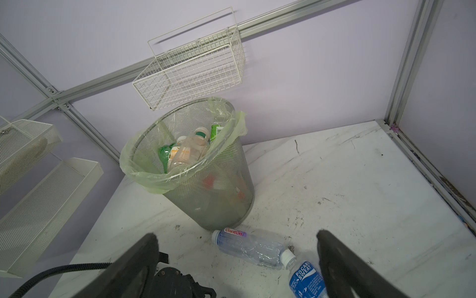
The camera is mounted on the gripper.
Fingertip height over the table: 37.5 cm
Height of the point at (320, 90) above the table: 14.6 cm
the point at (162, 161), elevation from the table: 21.1 cm
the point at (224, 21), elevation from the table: 41.2 cm
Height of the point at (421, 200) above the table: 0.0 cm
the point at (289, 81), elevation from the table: 20.4 cm
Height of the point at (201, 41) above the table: 39.0 cm
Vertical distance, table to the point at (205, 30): 40.9 cm
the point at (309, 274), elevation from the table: 6.1 cm
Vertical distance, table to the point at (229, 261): 0.0 cm
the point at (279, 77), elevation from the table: 22.4 cm
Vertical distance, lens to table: 47.1 cm
